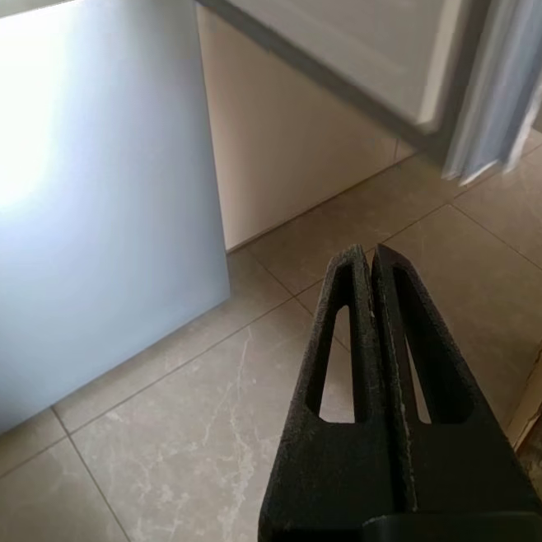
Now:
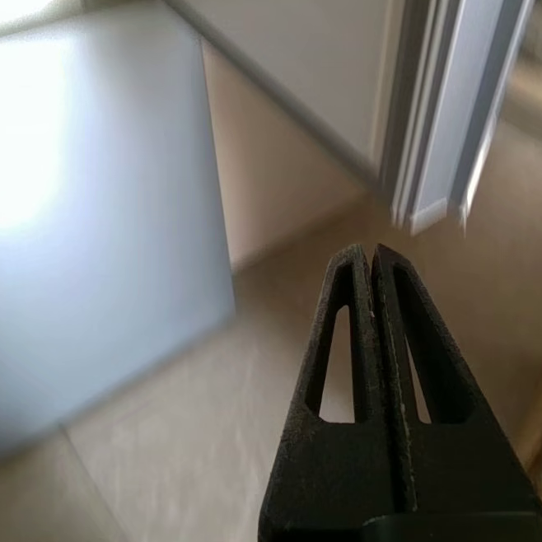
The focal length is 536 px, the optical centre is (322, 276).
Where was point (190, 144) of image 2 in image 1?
[186, 127]
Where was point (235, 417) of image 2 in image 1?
[229, 401]
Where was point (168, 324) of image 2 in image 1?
[162, 309]
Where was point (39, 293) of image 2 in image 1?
[32, 276]
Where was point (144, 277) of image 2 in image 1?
[139, 260]
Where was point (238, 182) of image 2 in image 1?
[234, 166]
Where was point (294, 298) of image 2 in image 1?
[289, 284]
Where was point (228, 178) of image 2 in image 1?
[224, 162]
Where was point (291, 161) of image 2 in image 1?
[287, 146]
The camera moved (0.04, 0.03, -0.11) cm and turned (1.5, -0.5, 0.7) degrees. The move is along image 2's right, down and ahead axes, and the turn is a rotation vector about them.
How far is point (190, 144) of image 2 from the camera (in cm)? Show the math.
Same point in image 1: (186, 127)
Lens distortion: small
Corrected for the turn = (186, 127) rotated by (-1.5, 0.5, -0.7) degrees = (190, 144)
Parallax in x = 190 - 190 = 0 px, too small to triangulate
Depth by eye ≈ 94.3 cm
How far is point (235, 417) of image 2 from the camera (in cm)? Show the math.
Same point in image 1: (229, 401)
Lens distortion: small
Corrected for the turn = (229, 401) rotated by (-1.5, 0.5, -0.7) degrees = (235, 417)
Parallax in x = 235 - 235 = 0 px, too small to triangulate
Depth by eye ≈ 120.5 cm
